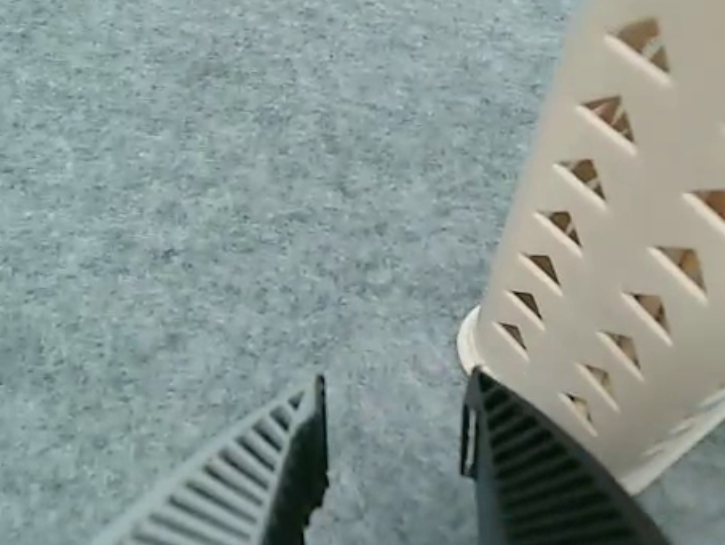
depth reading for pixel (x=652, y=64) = 103 millimeters
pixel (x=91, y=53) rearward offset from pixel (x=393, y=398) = 56 millimeters
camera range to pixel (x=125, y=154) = 226 millimeters
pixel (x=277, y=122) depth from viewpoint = 241 millimeters
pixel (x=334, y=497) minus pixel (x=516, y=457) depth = 76 millimeters
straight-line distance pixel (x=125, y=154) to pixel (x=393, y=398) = 112 millimeters
